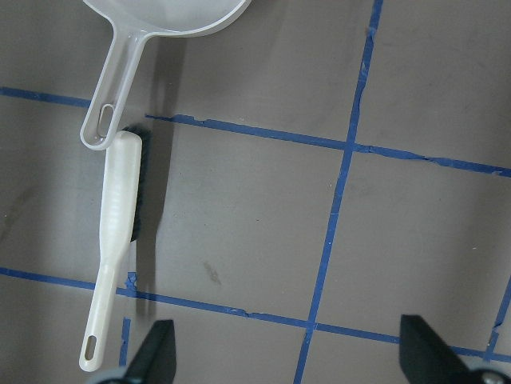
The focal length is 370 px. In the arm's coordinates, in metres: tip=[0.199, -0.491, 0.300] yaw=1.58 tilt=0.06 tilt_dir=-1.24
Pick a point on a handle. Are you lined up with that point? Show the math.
Handle: pixel (100, 126)
Spot straight below the gripper: (280, 206)
Error right in the picture ≈ -0.181 m
Error up in the picture ≈ 0.101 m
Picture right, in the arm's axes = (cos(yaw), sin(yaw)) = (cos(1.58), sin(1.58)) = (-0.009, 1.000)
Picture up, in the arm's axes = (-sin(yaw), cos(yaw)) = (-1.000, -0.009)
Move = error right × picture right + error up × picture up = -0.181 × (-0.009, 1.000) + 0.101 × (-1.000, -0.009) = (-0.099, -0.182) m
Target = tip + move = (0.199, -0.491) + (-0.099, -0.182) = (0.100, -0.673) m
Length of the move = √((-0.099)² + (-0.182)²) = 0.207 m
Lined up (within 0.02 m)? 0.207 ≥ 0.02, so no
